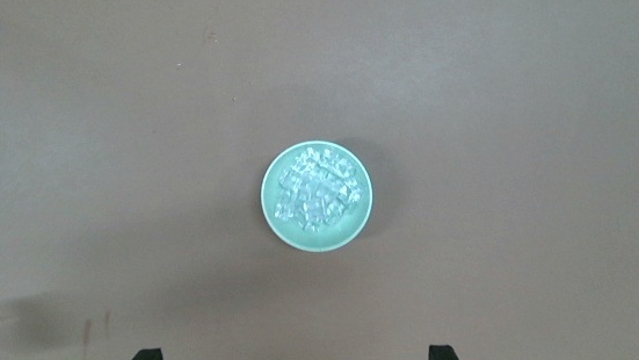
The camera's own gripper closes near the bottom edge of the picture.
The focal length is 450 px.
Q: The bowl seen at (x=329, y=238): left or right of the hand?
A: right
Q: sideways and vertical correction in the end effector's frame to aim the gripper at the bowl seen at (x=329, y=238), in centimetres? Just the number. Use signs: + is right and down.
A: [2, 5]
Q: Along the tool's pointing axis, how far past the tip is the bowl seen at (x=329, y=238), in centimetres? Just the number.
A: 40
